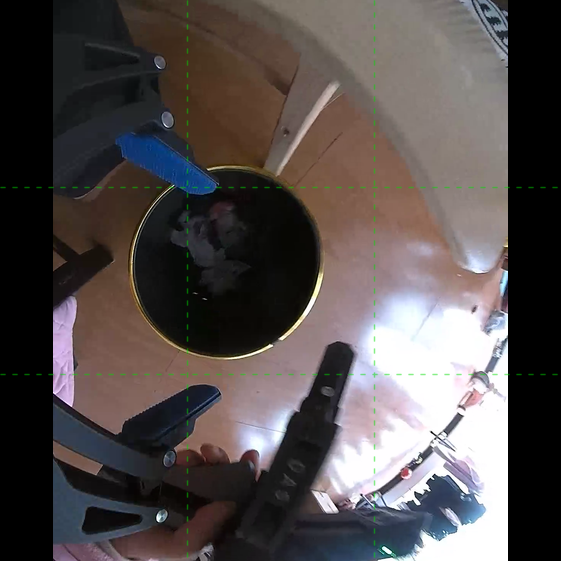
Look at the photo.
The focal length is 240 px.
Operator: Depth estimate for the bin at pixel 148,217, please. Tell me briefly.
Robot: 0.220 metres, roughly.
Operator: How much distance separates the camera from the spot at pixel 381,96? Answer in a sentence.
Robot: I'd say 0.080 metres.
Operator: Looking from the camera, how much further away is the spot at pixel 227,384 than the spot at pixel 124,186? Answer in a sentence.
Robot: The spot at pixel 227,384 sits 0.235 metres further back.
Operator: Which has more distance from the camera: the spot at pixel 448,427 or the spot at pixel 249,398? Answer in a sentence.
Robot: The spot at pixel 448,427 is the more distant one.
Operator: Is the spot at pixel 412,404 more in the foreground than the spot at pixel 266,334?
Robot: No
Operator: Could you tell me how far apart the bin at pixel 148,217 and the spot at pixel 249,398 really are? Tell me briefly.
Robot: Close to 0.644 metres.
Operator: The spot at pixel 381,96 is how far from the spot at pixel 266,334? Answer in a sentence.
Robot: It comes to 0.320 metres.
